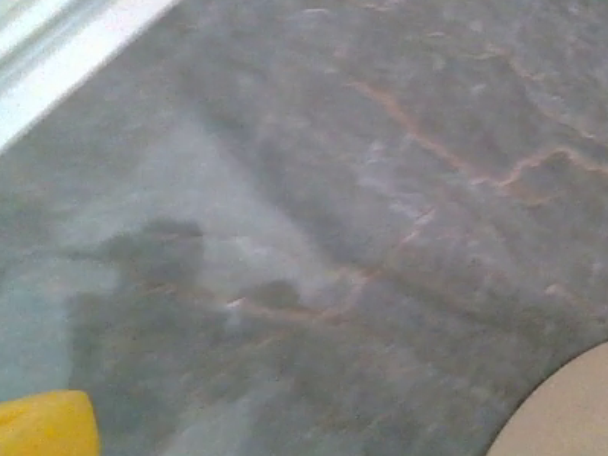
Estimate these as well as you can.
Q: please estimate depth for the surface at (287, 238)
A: roughly 0.229 meters
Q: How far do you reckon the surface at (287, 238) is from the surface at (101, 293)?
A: roughly 0.067 meters
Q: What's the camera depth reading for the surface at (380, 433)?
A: roughly 0.234 meters
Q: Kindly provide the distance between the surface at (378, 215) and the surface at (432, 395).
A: roughly 0.075 meters
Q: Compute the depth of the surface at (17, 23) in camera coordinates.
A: roughly 0.218 meters
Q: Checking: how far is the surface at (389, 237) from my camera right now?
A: roughly 0.238 meters
